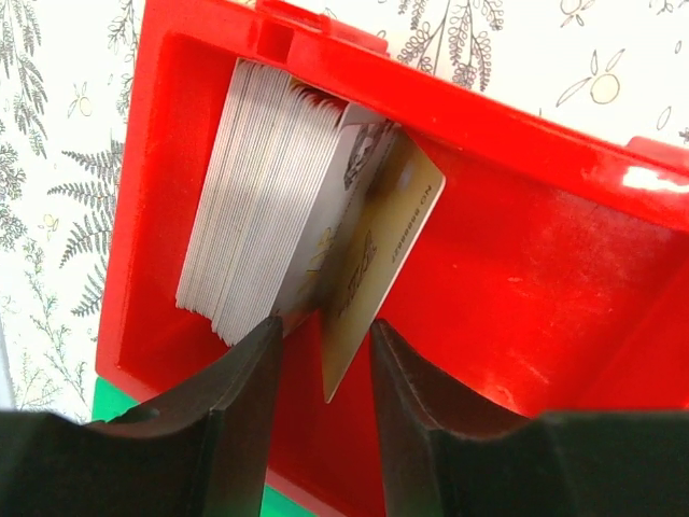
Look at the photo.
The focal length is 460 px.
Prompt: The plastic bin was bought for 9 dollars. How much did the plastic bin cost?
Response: The plastic bin cost 9 dollars.

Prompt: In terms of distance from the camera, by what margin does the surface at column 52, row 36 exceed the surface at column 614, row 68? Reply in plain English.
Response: 0.067 metres.

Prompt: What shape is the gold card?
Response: The gold card is a flat rectangle with rounded corners.

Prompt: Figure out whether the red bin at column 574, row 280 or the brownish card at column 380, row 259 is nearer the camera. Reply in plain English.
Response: the brownish card

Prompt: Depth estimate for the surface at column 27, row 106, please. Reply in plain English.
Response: It's roughly 0.228 metres from the lens.

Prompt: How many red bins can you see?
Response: There is one red bin.

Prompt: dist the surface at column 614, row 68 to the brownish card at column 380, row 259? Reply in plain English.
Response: It comes to 0.092 metres.

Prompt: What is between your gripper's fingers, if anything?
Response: A gold card

